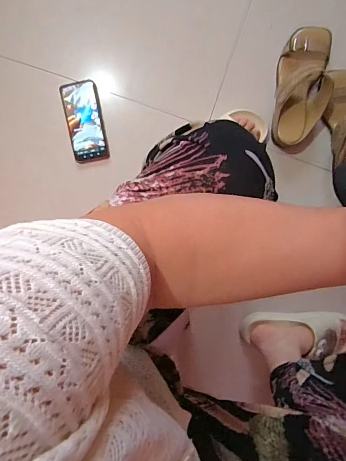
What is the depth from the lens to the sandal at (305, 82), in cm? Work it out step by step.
Edge pixels: (309, 27), (297, 153)
Actual span across the view ≈ 25.2 cm
Apparent span = √((309 - 297)² + (153 - 27)²) = 127 px
Focal length ≈ 330 px
Depth = focal length · actual span / apparent span = 330 · 25.2 / 127 = 65.5 cm
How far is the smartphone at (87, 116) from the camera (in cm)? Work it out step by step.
Edge pixels: (76, 81), (94, 161)
Actual span across the view ≈ 18.1 cm
Apparent span = √((94 - 76)² + (161 - 81)²) = 82 px
Depth = focal length · actual span / apparent span = 330 · 18.1 / 82 = 72.8 cm
